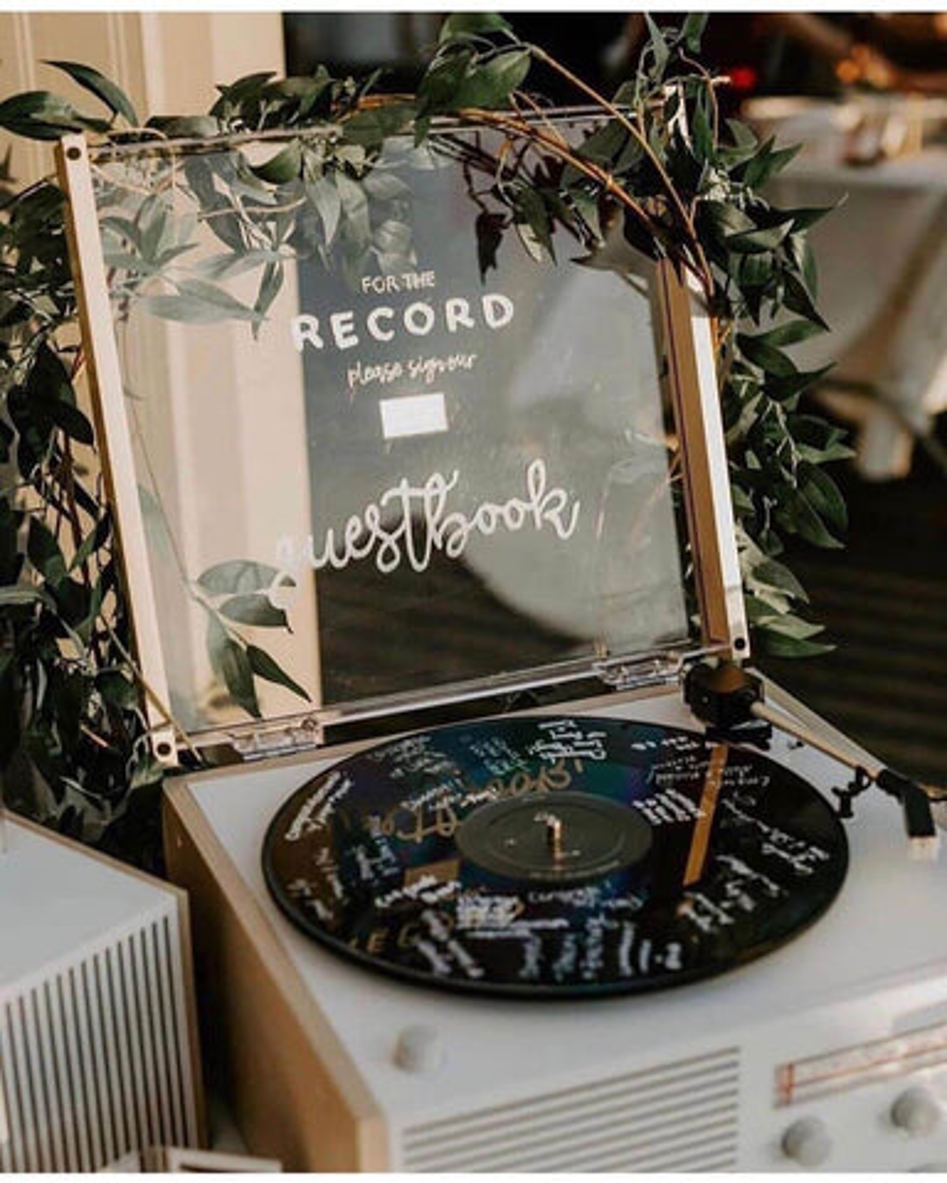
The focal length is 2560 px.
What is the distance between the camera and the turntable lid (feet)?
4.7 ft, roughly.
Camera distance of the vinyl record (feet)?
About 4.2 ft from the camera.
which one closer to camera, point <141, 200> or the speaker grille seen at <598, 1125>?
Closer: the speaker grille seen at <598, 1125>
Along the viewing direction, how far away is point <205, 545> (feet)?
Somewhere near 4.6 ft.
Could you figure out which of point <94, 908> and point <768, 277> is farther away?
The more distant is point <768, 277>.
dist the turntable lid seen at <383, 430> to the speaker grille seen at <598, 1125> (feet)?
Estimated: 1.5 ft.
